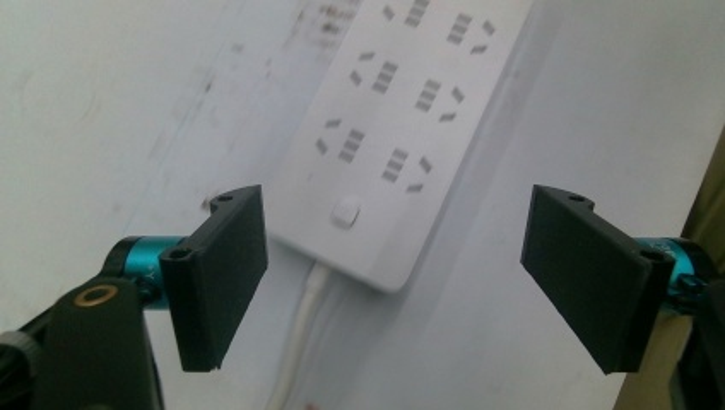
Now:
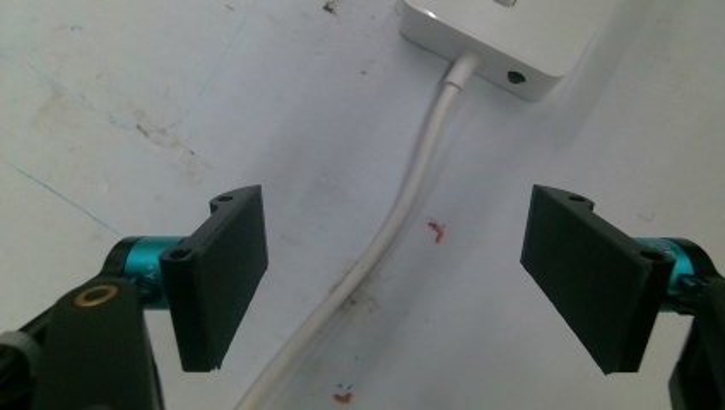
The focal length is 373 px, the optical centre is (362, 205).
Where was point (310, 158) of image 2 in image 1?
hidden
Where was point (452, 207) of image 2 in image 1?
[327, 386]
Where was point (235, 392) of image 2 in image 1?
out of view
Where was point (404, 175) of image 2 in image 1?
[282, 357]
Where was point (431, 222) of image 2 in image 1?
[309, 402]
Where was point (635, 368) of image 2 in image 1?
on the gripper
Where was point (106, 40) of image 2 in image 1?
out of view
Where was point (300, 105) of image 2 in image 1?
hidden
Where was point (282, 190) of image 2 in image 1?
[172, 379]
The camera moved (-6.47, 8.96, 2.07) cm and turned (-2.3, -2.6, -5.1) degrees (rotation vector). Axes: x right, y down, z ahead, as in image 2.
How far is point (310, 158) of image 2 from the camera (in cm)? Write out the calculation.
In image 1: hidden, so can't triangulate
Estimated depth ≈ 19.9 cm
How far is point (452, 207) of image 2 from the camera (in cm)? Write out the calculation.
In image 1: (327, 386)
Lens distortion: small
Corrected for the turn = (327, 386) rotated by (2.3, 2.6, 5.1) degrees = (330, 364)
Shift in y = 364 − 207 = 157 px
Pixels from centre = 364 − 205 = 159 px
Depth = (focal length × move down − pixels from centre × move ahead) / shift = (373 × 8.96 − 159 × 2.07) / 157 = (3342.08 − 329.13) / 157 = 3012.95 / 157 = 19.2 cm
